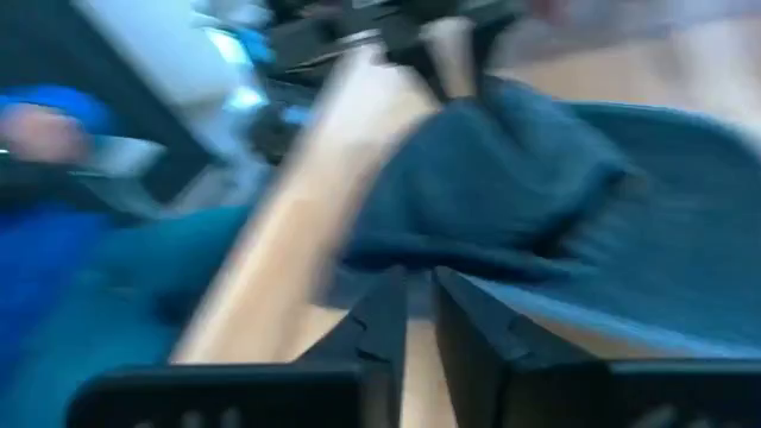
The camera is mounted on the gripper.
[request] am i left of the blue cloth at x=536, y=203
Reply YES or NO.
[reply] YES
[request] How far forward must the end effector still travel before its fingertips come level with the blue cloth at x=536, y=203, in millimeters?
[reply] 83 mm
